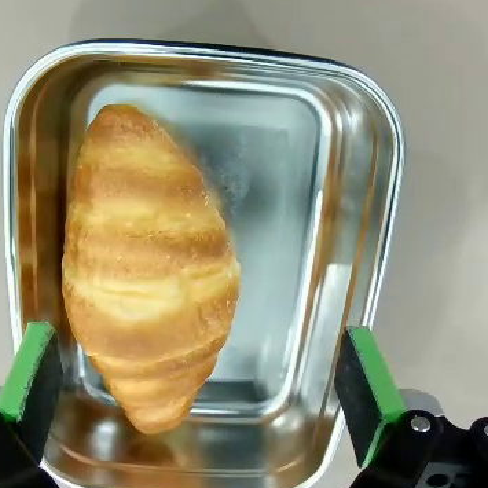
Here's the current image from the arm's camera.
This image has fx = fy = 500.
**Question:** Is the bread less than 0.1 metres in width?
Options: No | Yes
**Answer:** Yes

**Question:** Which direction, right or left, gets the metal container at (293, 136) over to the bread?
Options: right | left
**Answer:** left

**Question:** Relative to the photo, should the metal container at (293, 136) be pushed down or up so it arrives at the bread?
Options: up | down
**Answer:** down

